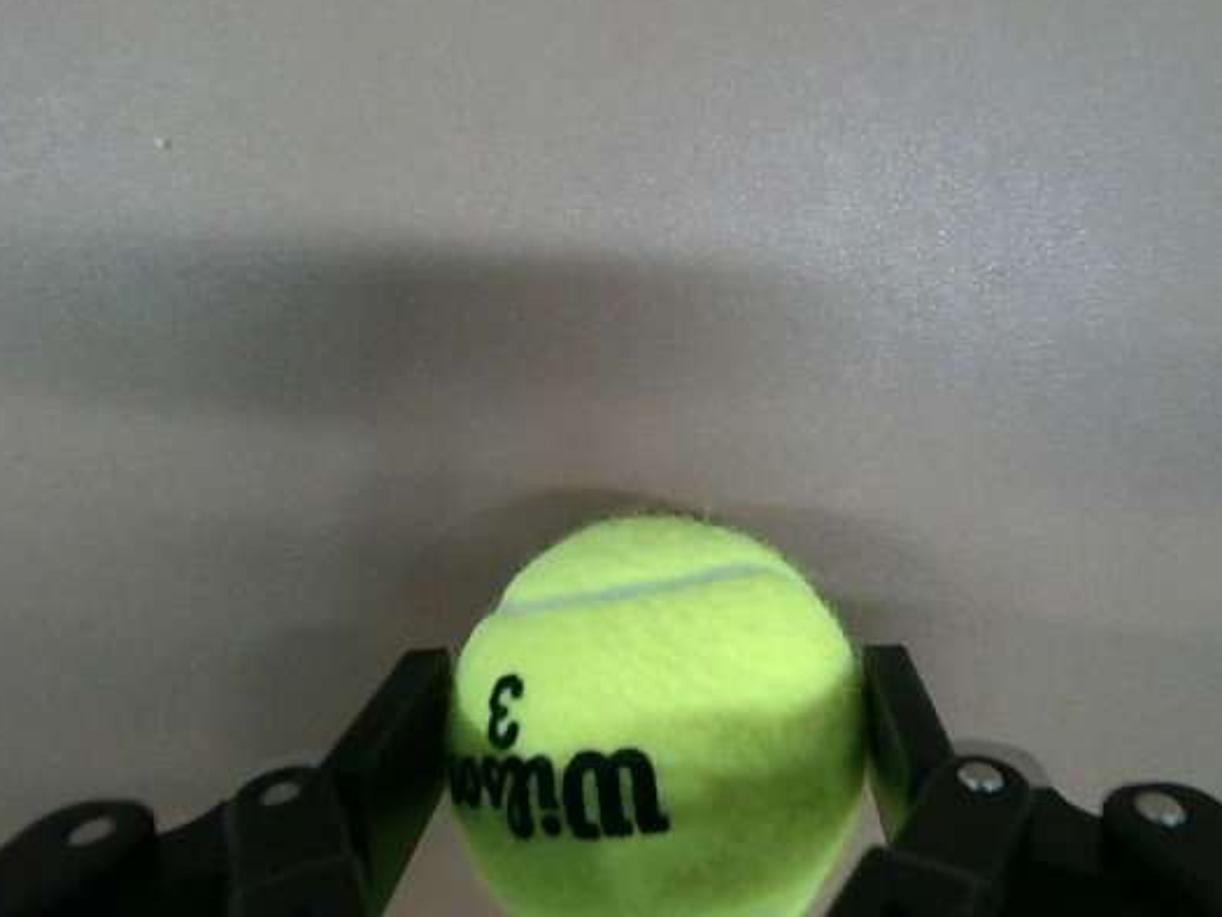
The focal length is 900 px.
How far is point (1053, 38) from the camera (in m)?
0.172
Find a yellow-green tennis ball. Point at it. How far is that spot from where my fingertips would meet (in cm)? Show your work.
Where the fingertips would meet: at (657, 690), depth ≈ 16.4 cm
Yellow-green tennis ball: at (657, 713), depth ≈ 12.6 cm
Ahead = object depth − fingertip depth = 12.6 − 16.4 = -3.8 cm
Right of the fingertips ≈ 0.2 cm
Down from the fingertips ≈ -1.0 cm
Distance = √(ahead² + right² + down²) = √((-3.8)² + 0.2² + (-1.0)²) = 3.9 cm
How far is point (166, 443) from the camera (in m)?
0.170
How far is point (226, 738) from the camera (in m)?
0.175
